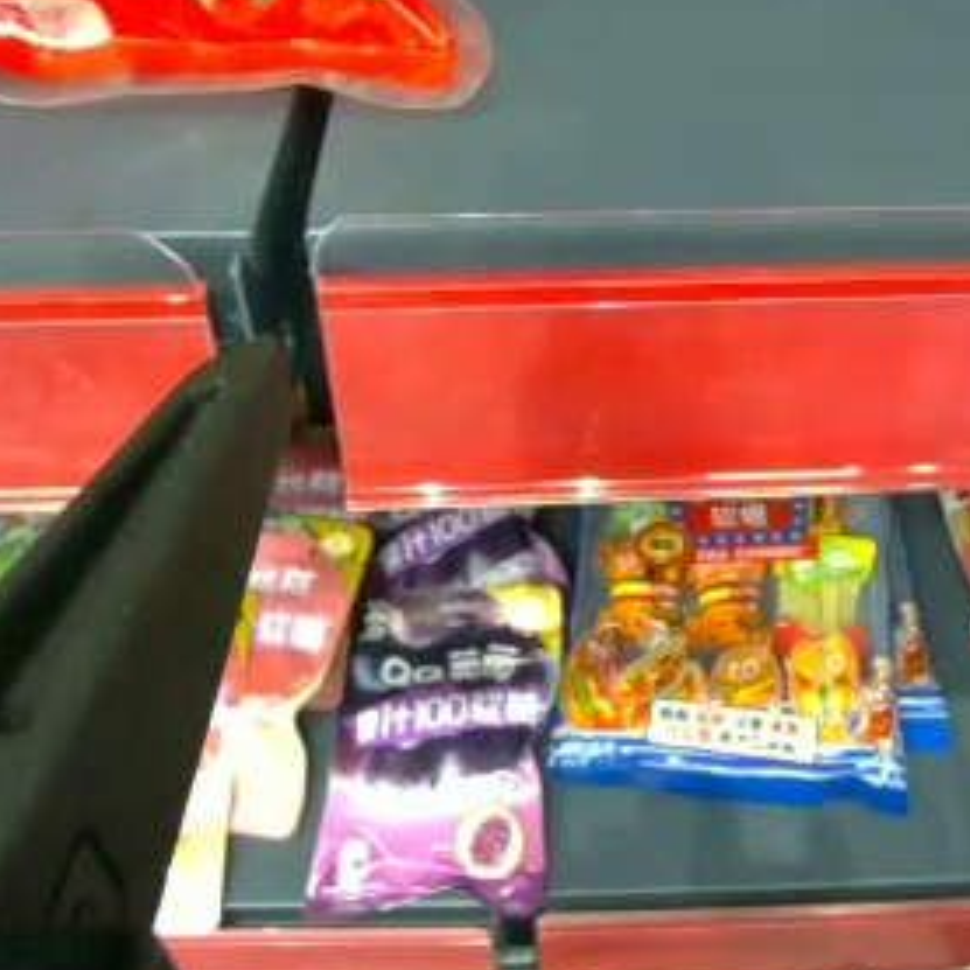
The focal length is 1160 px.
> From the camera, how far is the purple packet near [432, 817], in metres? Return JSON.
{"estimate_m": 0.482}
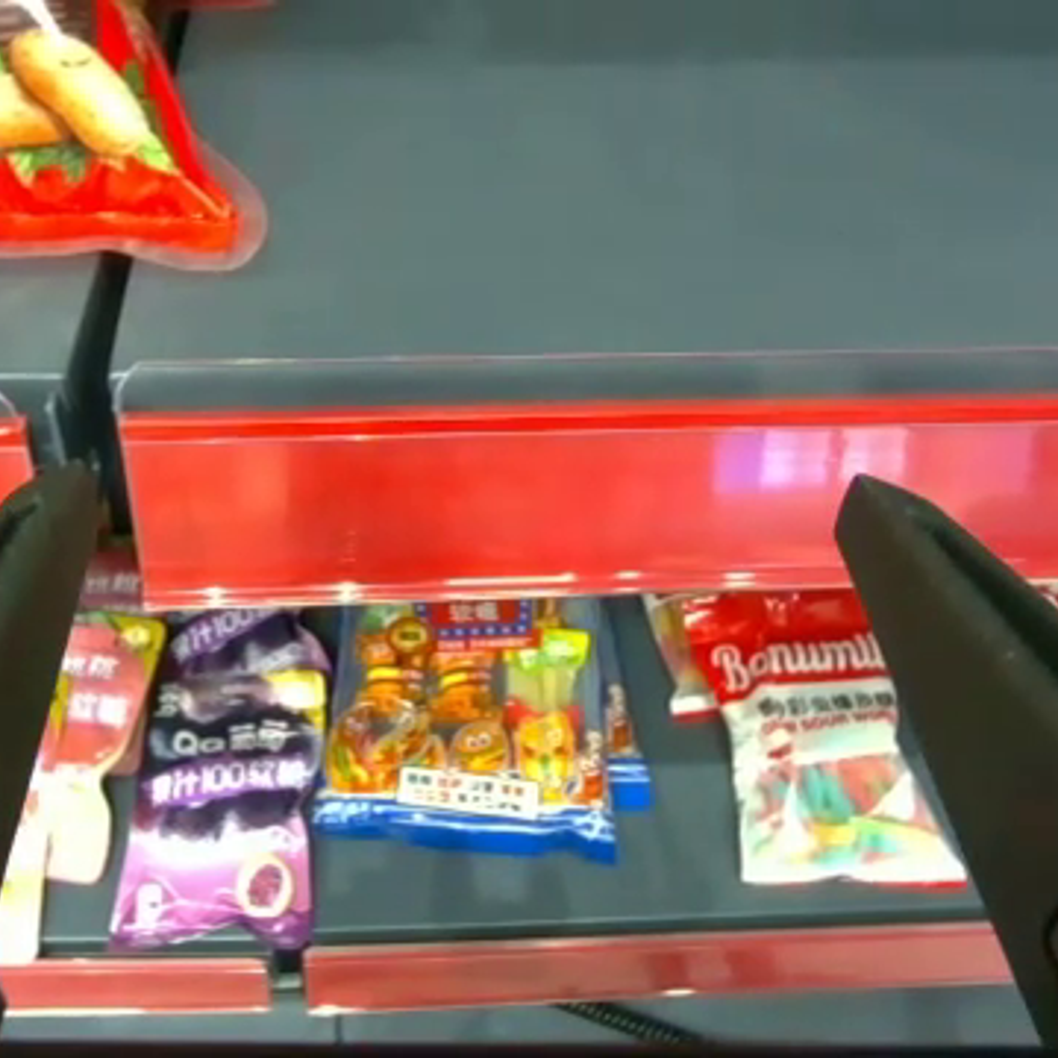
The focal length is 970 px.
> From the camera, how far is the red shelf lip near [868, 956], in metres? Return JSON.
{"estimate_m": 0.479}
